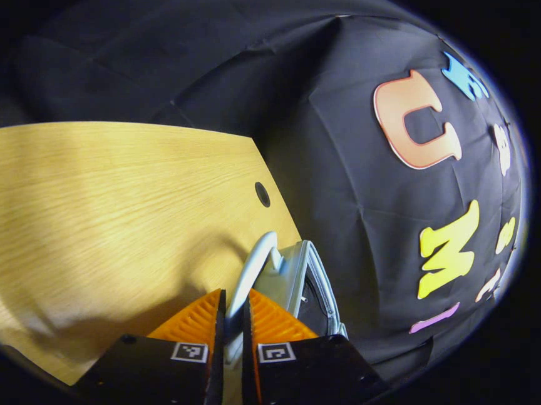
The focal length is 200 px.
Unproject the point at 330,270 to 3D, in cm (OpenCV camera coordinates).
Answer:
(19.0, 23.1, 55.9)

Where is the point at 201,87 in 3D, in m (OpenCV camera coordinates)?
(-0.177, -0.372, 0.455)

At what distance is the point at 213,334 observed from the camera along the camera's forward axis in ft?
0.253

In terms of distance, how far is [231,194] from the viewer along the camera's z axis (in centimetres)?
26.8

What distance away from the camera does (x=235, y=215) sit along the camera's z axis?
253mm

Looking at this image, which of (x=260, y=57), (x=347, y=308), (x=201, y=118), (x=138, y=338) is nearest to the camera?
(x=138, y=338)

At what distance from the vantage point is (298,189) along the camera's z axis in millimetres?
518

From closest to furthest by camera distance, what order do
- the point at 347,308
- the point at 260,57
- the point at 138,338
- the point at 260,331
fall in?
the point at 138,338, the point at 260,331, the point at 260,57, the point at 347,308

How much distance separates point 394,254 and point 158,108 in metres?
0.844

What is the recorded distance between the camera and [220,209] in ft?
0.743

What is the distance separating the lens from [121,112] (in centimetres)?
40.8

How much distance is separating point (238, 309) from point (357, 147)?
18.79 inches

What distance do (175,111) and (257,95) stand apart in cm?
25.0

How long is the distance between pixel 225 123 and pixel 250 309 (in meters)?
0.525

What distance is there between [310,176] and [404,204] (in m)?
0.281

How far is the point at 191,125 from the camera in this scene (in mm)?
522

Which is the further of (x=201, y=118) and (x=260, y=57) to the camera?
(x=201, y=118)

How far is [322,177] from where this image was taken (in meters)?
0.491

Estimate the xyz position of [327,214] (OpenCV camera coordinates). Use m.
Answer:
(0.152, 0.034, 0.514)

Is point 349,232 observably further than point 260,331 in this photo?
Yes

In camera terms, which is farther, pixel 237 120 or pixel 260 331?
pixel 237 120

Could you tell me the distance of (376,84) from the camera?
39.8cm

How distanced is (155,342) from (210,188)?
190mm
